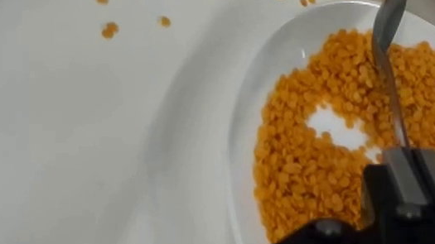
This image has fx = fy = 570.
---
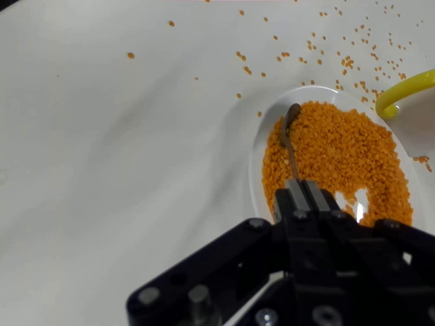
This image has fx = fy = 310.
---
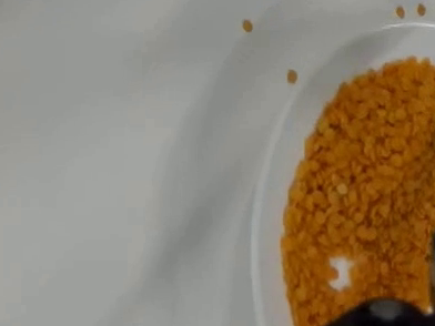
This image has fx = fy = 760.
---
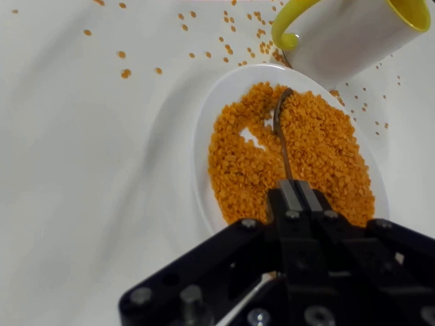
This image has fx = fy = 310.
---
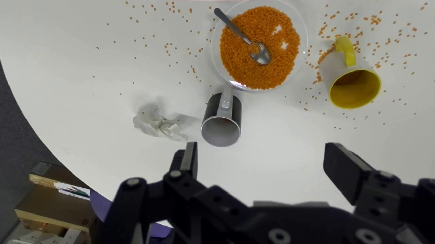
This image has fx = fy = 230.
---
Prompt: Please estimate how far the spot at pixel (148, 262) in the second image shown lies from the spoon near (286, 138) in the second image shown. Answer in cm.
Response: 13.2 centimeters

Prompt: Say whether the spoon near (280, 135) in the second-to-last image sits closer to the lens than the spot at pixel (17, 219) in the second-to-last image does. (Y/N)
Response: N

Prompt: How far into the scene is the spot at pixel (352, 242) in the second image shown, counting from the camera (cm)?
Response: 10.0 centimeters

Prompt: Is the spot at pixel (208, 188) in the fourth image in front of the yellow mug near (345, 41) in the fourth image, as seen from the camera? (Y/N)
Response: Y

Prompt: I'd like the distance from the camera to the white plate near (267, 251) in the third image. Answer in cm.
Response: 24.2 centimeters

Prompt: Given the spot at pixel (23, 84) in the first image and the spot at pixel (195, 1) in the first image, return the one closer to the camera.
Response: the spot at pixel (23, 84) in the first image

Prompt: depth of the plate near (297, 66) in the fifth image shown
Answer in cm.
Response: 47.4 centimeters

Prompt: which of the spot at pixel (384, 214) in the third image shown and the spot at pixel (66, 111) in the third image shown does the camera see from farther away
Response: the spot at pixel (384, 214) in the third image shown

